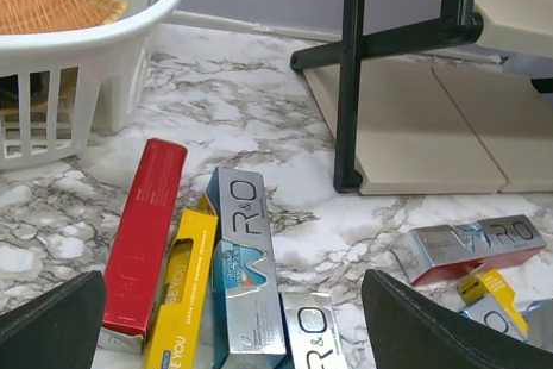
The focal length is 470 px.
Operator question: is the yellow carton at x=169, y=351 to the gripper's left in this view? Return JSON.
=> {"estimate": true}
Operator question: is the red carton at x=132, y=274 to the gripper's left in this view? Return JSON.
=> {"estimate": true}
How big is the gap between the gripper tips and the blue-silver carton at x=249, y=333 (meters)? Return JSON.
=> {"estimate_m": 0.228}
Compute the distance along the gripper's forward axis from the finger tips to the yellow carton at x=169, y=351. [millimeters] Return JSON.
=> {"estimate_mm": 64}
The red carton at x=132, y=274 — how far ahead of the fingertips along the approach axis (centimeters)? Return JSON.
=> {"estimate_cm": 11.5}
